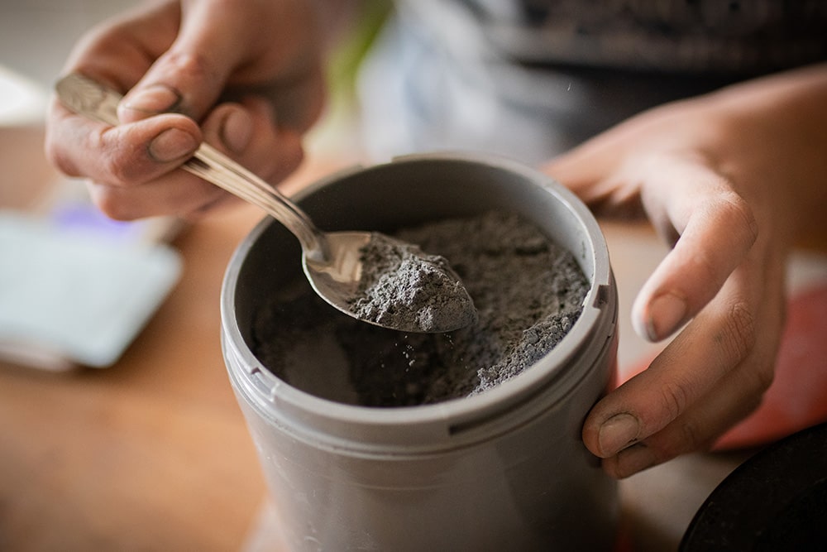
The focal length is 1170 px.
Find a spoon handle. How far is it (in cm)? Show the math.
Location: (201, 162)
Opposite edges: (59, 80), (322, 237)
Size in pixels = √((322 − 59)² + (237 − 80)²) = 306 px
Real size ≈ 8.3 cm
Depth = focal length × real size ÷ size in pixels = 1170 × 8.3 ÷ 306 = 31.7 cm
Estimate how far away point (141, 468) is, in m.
0.38
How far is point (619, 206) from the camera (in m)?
0.34
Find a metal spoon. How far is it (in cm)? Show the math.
Location: (317, 245)
Opposite edges: (62, 79), (456, 328)
Size in pixels = √((456 − 62)² + (328 − 79)²) = 466 px
Real size ≈ 12.5 cm
Depth = focal length × real size ÷ size in pixels = 1170 × 12.5 ÷ 466 = 31.4 cm
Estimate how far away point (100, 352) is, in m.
0.41
